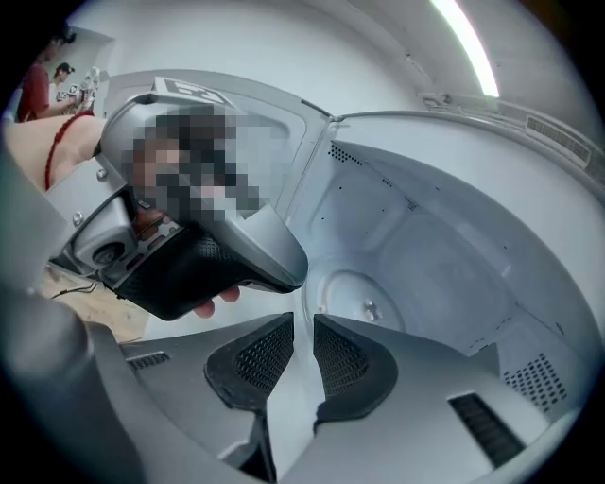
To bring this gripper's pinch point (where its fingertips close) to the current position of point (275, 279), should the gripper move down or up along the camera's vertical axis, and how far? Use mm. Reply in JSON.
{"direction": "up", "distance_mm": 26}

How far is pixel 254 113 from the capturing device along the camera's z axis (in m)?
0.128

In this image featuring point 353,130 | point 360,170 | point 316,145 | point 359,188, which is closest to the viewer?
point 353,130

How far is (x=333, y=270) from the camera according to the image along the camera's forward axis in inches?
9.87

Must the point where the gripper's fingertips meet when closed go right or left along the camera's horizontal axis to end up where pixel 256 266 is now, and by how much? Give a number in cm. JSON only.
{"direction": "left", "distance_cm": 2.5}

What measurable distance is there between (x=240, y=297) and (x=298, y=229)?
0.135 meters

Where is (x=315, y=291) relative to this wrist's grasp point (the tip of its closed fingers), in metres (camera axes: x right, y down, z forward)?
(0.025, 0.015, 0.086)

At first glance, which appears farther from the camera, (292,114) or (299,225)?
(299,225)

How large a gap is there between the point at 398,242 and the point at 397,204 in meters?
0.093

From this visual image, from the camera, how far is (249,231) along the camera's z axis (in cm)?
8.9

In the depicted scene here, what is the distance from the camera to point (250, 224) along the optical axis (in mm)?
91

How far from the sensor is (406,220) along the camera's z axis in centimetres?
28.3

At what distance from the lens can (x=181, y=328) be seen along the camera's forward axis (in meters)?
0.118

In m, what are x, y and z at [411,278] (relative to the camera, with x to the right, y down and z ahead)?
(0.232, 0.076, 0.259)

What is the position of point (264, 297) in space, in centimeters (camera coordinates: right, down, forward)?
(-5.6, 8.0, 19.9)

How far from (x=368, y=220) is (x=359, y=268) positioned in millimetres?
104

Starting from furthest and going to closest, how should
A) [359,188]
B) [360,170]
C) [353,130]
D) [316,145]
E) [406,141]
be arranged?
[359,188], [360,170], [316,145], [353,130], [406,141]

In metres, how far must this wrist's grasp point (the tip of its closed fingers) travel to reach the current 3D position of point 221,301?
0.118

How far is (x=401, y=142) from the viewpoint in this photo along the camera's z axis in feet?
0.222

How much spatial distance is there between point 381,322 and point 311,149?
270 millimetres

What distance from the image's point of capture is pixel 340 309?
188 mm

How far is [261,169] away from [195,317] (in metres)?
0.203

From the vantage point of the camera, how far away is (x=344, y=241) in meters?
0.300

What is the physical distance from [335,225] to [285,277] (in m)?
0.195

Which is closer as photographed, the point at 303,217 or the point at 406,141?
the point at 406,141

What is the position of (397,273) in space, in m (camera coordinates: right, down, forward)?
(0.215, 0.070, 0.289)

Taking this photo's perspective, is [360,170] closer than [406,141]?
No
